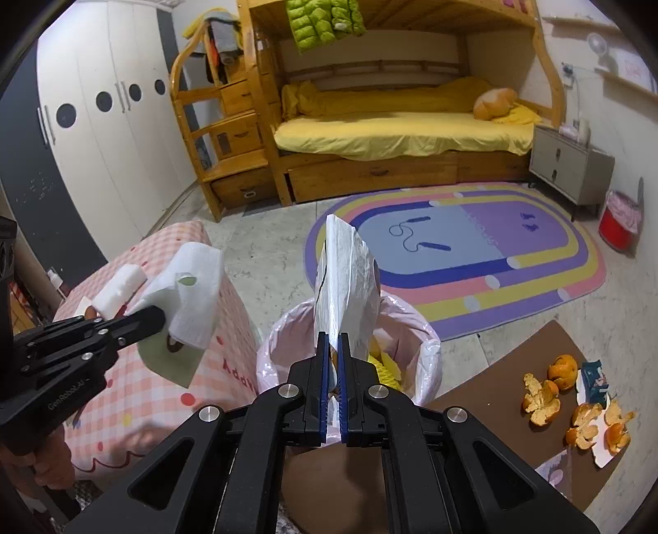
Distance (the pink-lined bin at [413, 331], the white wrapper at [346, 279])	27.2 centimeters
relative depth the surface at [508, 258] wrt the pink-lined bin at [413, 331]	42.7 centimeters
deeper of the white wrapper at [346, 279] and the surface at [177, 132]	the surface at [177, 132]
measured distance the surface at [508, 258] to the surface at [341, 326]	96.1 centimeters
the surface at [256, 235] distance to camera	118.5 centimeters
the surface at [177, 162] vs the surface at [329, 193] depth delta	46.1 centimeters
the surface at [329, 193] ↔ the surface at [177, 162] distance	154.4 centimeters
